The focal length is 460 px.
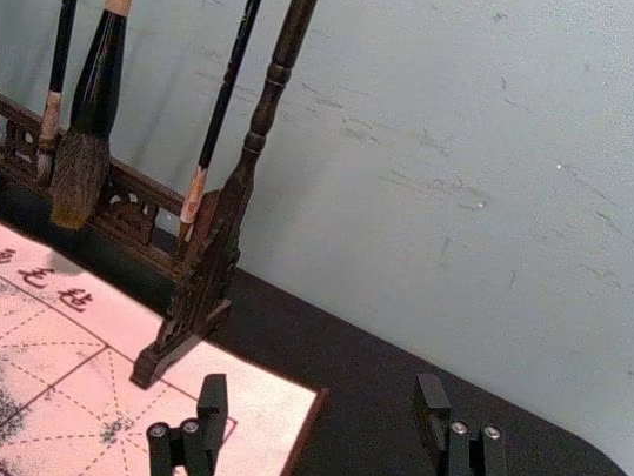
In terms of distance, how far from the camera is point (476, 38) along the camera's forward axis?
350 mm

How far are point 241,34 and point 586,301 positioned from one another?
0.337 m

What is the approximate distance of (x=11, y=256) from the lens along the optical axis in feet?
1.127

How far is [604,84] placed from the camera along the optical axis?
339 mm

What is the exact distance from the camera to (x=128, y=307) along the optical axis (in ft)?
1.131

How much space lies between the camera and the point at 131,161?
445 mm

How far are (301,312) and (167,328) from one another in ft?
0.534

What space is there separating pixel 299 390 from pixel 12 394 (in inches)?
7.04

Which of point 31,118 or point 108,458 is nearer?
point 108,458

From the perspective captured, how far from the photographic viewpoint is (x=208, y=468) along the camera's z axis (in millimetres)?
125

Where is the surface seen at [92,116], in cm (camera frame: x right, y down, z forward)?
(-13.9, -7.5, 28.0)

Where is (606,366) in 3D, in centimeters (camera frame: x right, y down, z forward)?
(24.5, 10.9, 39.7)

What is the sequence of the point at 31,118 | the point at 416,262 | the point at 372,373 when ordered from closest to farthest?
the point at 31,118 < the point at 372,373 < the point at 416,262

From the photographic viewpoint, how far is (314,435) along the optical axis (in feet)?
1.001

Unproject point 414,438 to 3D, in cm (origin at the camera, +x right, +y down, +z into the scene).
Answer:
(7.0, 14.5, 33.5)

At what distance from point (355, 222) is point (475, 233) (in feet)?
0.332

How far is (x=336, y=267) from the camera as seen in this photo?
1.416 feet

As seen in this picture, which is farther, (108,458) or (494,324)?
(494,324)

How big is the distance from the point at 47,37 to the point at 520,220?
18.27 inches

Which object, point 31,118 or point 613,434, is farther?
point 613,434

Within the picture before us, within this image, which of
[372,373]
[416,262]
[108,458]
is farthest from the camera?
[416,262]

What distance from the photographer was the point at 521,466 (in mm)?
346

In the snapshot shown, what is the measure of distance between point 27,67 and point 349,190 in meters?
0.345
